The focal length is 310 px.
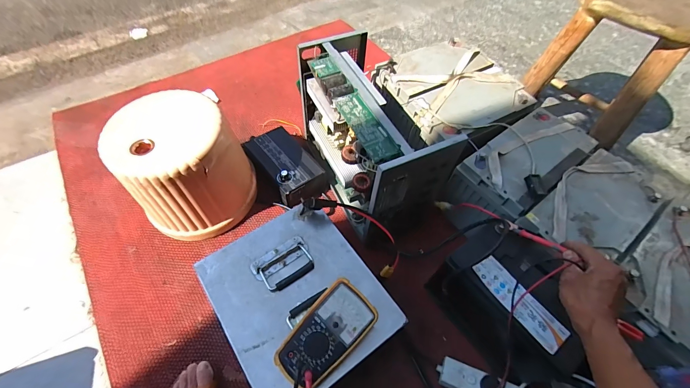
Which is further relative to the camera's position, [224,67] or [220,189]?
[224,67]

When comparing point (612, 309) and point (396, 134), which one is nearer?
point (612, 309)

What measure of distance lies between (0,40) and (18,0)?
24.4cm

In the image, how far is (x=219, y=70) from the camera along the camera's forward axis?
1.159m

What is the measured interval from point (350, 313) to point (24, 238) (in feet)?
2.742

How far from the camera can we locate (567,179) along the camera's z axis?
26.33 inches

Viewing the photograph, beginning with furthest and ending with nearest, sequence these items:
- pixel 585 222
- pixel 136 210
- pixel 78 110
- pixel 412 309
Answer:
pixel 78 110
pixel 136 210
pixel 412 309
pixel 585 222

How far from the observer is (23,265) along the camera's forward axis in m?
0.723

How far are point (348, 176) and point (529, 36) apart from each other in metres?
1.247

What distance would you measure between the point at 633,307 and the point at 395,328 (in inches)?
16.59

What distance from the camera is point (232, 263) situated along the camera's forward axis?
0.584m

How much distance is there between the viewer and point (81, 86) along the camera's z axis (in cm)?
113.5

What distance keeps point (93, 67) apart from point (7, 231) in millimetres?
749

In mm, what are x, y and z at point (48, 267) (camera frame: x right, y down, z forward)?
(-689, 171, 722)

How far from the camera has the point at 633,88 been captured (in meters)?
0.736

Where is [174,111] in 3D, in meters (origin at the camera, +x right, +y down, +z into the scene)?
(-0.368, -0.178, 0.670)

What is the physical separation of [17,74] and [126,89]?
45.5 cm

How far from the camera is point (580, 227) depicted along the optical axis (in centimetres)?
61.0

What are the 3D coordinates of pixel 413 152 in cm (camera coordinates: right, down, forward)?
(11.8, -7.1, 53.6)

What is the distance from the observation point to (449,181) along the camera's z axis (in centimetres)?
74.6

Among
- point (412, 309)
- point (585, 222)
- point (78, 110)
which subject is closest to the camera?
point (585, 222)

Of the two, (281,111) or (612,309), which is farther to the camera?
(281,111)

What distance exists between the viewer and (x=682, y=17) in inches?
23.94
